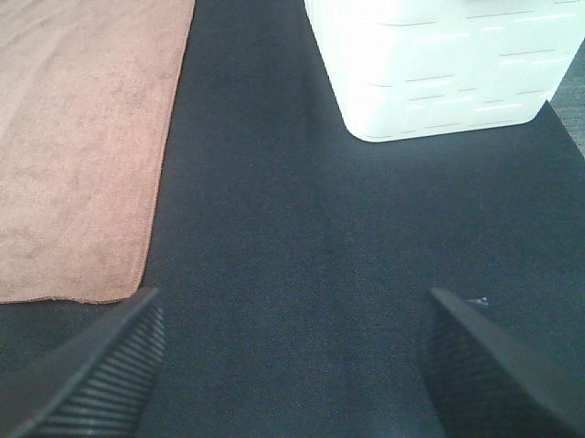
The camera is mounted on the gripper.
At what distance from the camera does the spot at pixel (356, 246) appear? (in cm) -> 38.3 centimeters
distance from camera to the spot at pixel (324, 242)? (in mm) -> 388 millimeters
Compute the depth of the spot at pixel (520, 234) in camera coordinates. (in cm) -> 38.2 centimeters
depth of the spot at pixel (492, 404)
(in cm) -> 9.0 centimeters
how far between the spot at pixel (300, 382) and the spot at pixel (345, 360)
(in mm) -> 35 millimeters
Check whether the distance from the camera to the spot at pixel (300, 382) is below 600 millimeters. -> Yes
